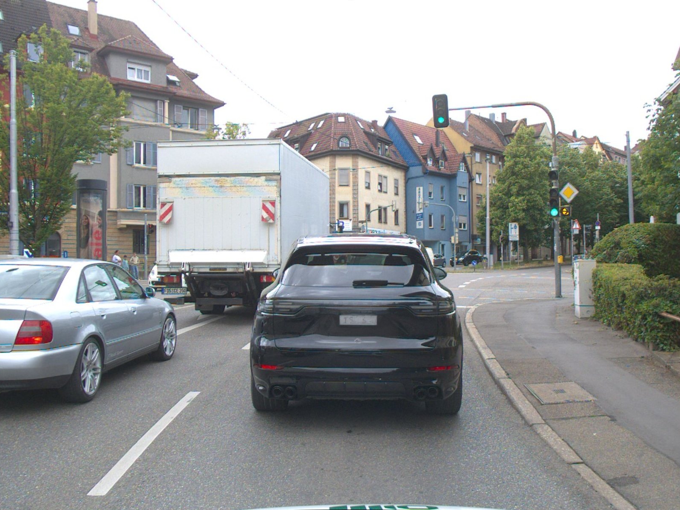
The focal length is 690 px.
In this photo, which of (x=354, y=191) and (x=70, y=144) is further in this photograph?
(x=354, y=191)

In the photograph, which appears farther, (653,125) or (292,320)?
(653,125)

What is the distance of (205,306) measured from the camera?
15.3 meters

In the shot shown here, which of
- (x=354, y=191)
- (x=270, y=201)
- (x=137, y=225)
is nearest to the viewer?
(x=270, y=201)

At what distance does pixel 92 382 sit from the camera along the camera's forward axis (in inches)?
270

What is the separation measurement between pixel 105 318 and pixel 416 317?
3385 mm

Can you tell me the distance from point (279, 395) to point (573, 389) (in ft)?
10.5

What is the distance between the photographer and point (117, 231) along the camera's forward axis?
53012 millimetres

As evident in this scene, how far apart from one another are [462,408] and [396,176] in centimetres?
7169

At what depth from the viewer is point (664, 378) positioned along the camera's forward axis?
7299 mm

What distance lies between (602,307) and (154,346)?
791cm

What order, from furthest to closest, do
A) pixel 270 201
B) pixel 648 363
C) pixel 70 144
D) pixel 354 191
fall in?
pixel 354 191
pixel 70 144
pixel 270 201
pixel 648 363

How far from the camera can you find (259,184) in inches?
527

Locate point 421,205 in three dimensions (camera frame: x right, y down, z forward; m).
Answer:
(7.60, -4.43, 63.55)

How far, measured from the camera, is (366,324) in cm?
572

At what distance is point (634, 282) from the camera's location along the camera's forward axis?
9893mm

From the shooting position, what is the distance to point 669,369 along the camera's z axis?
7.71 meters

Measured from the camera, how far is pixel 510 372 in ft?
26.8

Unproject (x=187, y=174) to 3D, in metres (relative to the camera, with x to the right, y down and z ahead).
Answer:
(-3.01, -1.52, 13.58)

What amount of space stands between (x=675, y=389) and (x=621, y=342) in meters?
2.86

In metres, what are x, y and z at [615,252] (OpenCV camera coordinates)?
(6.31, -0.05, 15.65)

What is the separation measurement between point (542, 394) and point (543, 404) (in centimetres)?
37

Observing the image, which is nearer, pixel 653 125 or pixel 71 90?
pixel 653 125
